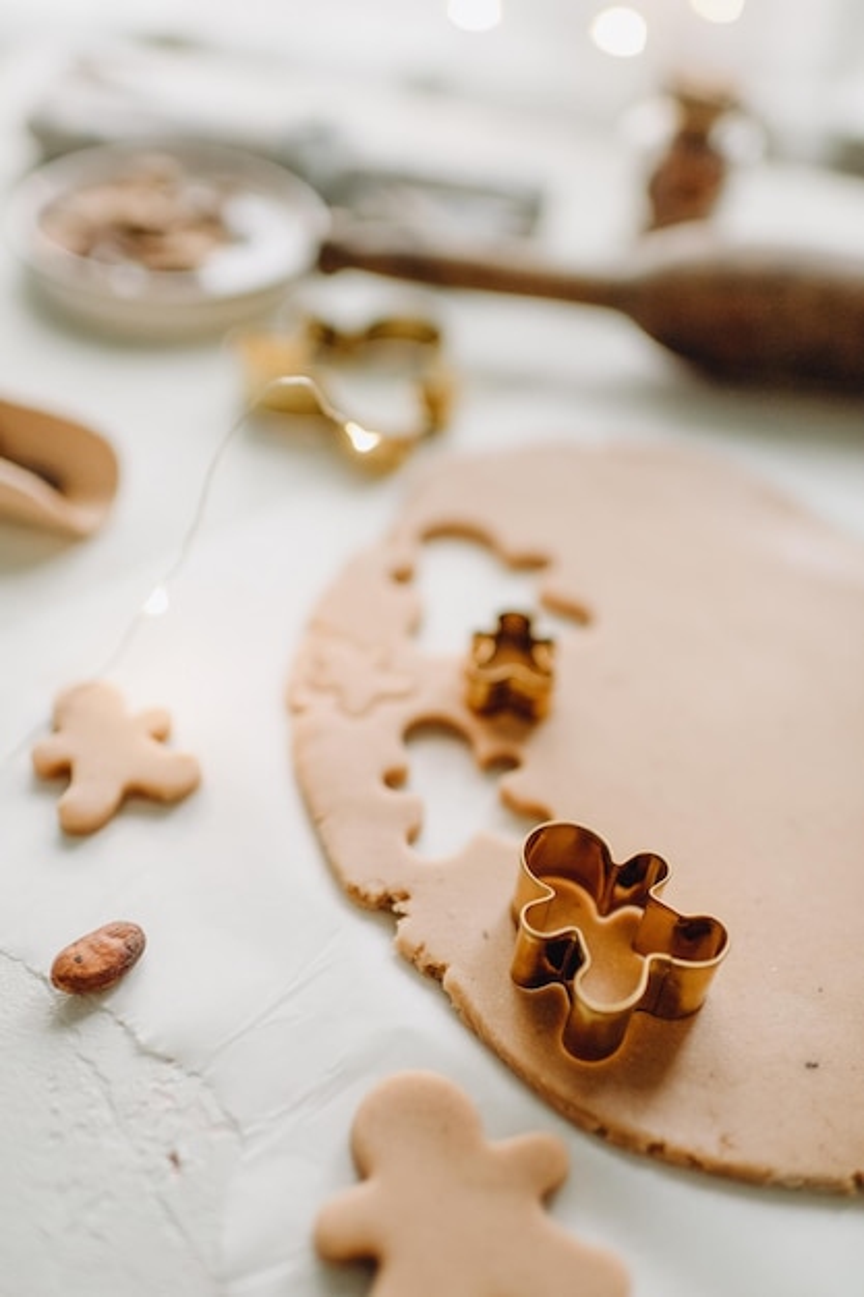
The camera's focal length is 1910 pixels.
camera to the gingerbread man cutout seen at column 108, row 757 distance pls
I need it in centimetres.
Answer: 47.8cm
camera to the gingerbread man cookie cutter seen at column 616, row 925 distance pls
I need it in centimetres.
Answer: 44.6cm
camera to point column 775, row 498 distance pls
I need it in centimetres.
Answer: 59.2cm
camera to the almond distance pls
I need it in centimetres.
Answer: 43.4cm
